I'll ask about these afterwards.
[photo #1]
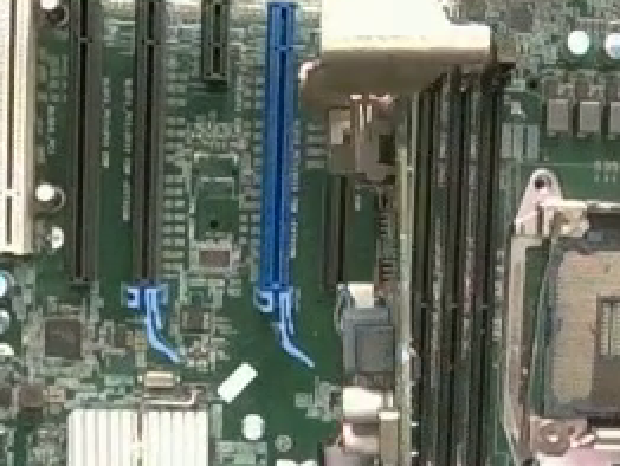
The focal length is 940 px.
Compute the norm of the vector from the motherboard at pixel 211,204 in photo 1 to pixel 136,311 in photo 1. 42 mm
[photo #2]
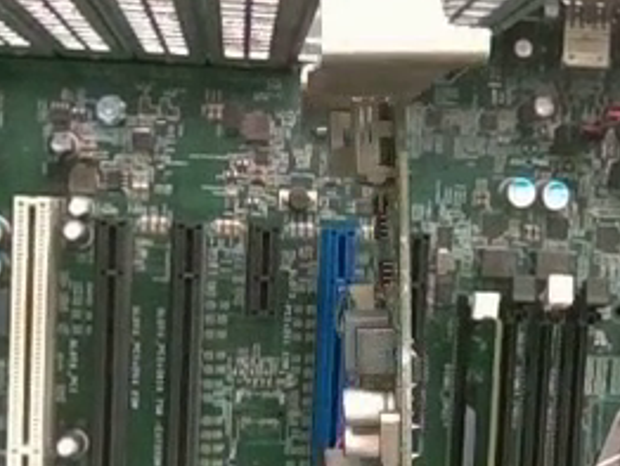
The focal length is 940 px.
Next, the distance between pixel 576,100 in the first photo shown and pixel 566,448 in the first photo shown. 114 mm
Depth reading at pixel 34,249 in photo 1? 294 mm
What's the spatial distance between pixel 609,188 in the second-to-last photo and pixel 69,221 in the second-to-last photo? 175 mm
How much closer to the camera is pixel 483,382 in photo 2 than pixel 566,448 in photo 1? 43 mm
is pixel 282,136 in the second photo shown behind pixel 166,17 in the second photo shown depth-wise yep
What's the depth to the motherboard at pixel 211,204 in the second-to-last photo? 299 mm
